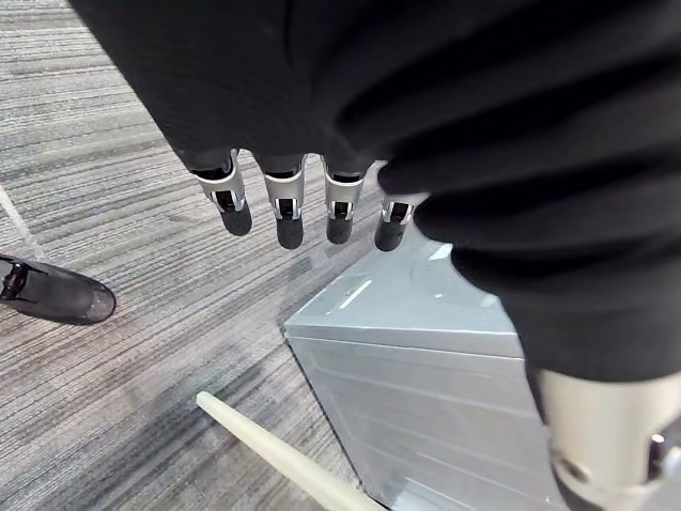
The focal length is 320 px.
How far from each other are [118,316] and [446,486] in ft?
1.894

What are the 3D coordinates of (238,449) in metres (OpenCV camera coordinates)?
(-0.179, 0.344, 0.570)

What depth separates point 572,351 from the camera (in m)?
0.063

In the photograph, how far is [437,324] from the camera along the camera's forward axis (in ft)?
1.195

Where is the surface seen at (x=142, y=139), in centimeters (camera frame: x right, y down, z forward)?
(-31.5, -18.4, 53.8)

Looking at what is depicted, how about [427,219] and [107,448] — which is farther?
[107,448]

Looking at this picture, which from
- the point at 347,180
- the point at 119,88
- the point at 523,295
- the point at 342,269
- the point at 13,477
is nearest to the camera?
the point at 523,295

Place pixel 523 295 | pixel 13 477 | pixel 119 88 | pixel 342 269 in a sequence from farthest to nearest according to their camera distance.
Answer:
pixel 342 269, pixel 119 88, pixel 13 477, pixel 523 295

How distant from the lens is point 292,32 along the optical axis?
49mm

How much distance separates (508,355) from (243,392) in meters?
0.461

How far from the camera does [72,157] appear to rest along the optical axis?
48.6 centimetres

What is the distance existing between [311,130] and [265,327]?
23.40 inches

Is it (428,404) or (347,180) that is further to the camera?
(428,404)

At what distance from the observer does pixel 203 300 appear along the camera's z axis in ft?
1.850

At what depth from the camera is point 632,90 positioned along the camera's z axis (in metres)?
0.038

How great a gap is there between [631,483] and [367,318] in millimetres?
399

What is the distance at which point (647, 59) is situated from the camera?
0.121ft

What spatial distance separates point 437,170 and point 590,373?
2.03 inches

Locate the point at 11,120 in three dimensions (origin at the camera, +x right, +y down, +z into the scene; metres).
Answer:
(-0.443, -0.182, 0.451)

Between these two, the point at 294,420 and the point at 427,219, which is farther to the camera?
the point at 294,420

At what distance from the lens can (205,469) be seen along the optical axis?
538mm

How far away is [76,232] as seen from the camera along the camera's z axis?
1.570ft

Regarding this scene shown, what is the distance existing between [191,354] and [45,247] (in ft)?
0.824
